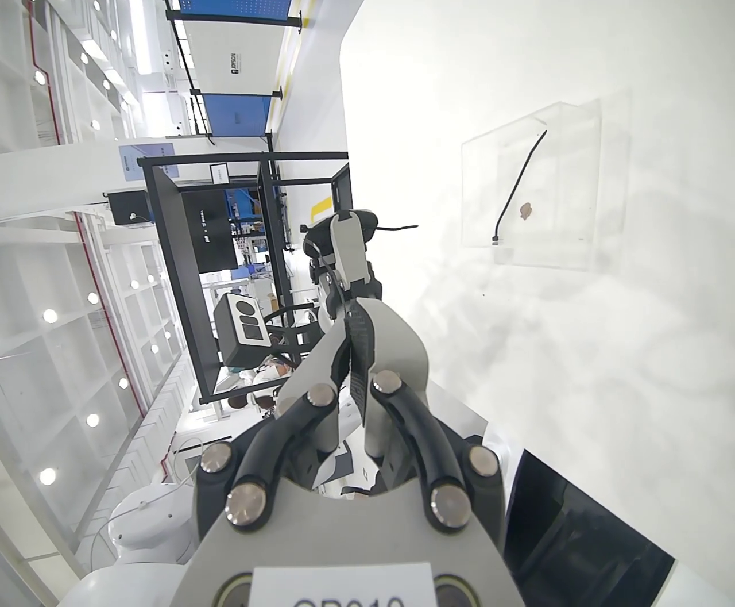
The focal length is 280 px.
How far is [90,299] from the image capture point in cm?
350.9

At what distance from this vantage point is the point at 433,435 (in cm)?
7.3

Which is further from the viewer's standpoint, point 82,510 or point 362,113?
point 82,510

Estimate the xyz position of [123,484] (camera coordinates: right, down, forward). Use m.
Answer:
(-2.609, 1.928, 2.848)

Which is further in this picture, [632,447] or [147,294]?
[147,294]

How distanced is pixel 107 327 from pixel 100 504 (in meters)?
2.193

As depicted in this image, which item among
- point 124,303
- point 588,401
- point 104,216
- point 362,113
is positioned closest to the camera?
point 588,401

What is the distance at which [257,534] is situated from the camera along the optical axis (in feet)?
0.182

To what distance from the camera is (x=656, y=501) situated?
0.594 ft

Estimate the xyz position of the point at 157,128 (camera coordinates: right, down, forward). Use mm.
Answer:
(-3370, -2911, 4221)

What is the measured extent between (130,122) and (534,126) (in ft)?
20.129

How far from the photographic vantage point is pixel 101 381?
3.380m

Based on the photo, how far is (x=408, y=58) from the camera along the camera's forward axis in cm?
35.0

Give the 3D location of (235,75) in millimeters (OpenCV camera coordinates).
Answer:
(-1602, -2894, 3226)

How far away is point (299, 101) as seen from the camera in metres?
3.059

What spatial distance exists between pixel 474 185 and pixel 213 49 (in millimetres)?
4097

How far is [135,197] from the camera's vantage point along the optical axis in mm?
3519

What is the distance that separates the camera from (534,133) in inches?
8.73

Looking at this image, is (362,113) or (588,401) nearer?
(588,401)

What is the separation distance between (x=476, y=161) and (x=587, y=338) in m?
0.200

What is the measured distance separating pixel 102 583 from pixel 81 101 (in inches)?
216.61

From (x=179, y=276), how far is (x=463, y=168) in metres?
0.928

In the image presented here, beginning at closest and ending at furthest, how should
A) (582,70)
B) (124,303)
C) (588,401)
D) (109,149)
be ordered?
1. (582,70)
2. (588,401)
3. (109,149)
4. (124,303)
